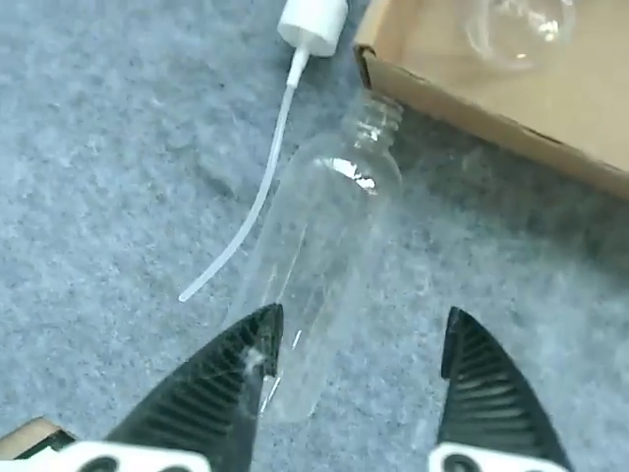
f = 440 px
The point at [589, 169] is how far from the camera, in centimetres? The depth is 13.3 cm.
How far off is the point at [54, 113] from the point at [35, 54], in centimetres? It's about 2.9 cm.
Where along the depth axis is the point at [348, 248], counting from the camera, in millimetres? Around 170 mm.
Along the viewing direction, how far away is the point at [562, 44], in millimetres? Roughly 152 mm.
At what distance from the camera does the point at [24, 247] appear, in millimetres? Roughly 199 mm.
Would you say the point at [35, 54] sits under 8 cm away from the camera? Nope.
